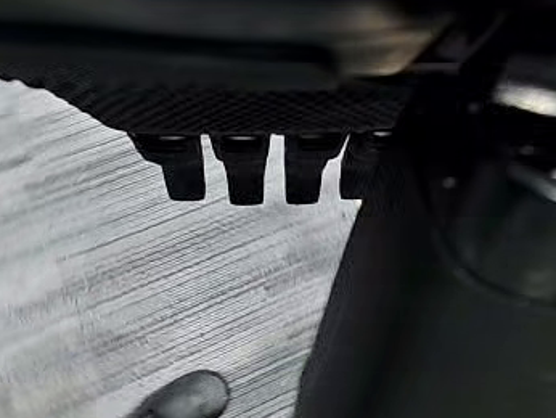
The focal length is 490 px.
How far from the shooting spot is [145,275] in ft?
1.944

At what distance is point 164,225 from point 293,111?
55.4cm

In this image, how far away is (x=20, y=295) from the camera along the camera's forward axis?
570 mm

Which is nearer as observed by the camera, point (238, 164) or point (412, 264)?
point (412, 264)

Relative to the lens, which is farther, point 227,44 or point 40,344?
point 40,344

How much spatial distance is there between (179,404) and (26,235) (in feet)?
0.904

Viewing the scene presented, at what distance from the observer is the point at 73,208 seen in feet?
1.980

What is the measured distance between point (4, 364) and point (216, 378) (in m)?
0.246

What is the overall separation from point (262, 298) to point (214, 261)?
3.01 inches

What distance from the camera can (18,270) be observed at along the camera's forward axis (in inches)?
22.70

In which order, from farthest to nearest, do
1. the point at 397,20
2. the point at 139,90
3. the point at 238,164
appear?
the point at 238,164 → the point at 139,90 → the point at 397,20

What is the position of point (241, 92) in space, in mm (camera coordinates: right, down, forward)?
(-5, -16, 70)

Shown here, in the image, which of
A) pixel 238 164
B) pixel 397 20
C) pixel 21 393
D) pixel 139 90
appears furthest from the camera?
pixel 21 393

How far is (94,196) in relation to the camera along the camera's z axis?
0.610 m

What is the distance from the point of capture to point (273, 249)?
0.621 meters

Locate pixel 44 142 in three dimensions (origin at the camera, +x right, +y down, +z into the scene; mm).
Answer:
(-293, -82, 621)

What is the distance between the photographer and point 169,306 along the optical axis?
23.12 inches

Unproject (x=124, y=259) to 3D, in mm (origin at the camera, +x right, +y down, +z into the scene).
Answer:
(-189, 63, 595)

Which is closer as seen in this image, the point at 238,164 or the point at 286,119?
the point at 286,119

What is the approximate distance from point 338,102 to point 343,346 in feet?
0.112

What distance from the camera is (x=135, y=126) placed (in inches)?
3.54

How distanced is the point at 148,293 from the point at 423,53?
573mm

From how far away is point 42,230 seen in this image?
592mm
